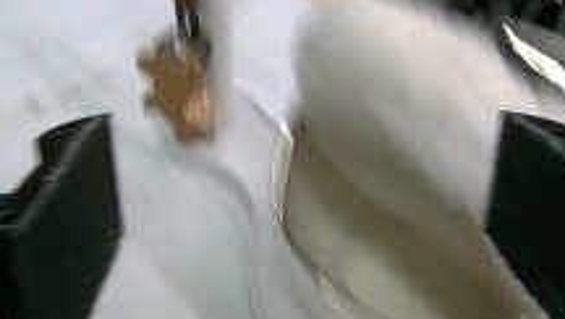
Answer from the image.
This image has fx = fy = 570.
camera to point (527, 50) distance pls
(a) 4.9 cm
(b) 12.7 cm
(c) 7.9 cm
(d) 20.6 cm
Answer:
(d)
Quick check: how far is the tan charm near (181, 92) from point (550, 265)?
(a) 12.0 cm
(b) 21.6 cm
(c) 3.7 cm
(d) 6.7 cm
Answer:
(b)
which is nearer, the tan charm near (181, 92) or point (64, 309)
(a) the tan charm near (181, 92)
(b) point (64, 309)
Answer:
(b)
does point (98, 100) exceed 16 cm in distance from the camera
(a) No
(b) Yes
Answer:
(b)
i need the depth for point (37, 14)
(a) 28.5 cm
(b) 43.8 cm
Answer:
(b)
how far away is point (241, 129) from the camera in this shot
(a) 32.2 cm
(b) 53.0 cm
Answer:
(a)
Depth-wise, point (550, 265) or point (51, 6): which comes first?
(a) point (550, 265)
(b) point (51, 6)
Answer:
(a)
